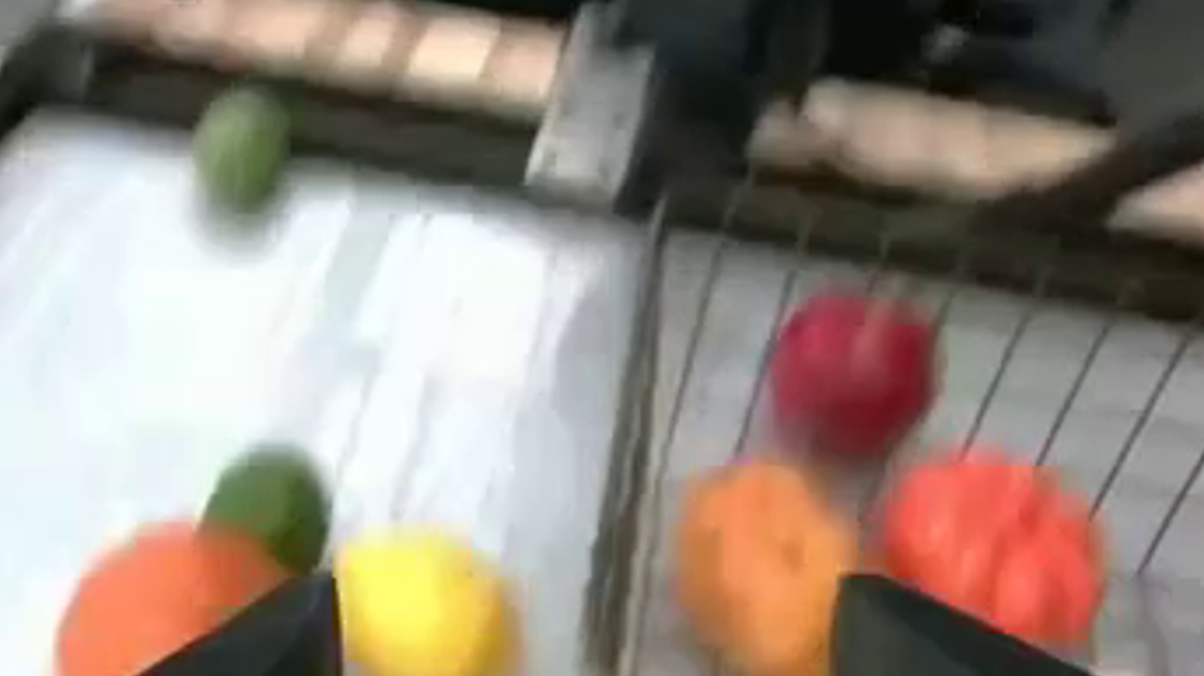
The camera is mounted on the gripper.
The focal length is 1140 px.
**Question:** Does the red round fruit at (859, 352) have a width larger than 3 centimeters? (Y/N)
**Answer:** Y.

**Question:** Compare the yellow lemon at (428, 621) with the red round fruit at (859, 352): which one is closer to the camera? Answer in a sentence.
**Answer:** The yellow lemon is nearer the lens.

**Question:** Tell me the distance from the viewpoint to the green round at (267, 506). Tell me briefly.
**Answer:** Roughly 39.7 centimeters.

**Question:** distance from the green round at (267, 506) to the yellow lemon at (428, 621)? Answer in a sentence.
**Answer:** They're about 7.3 centimeters apart.

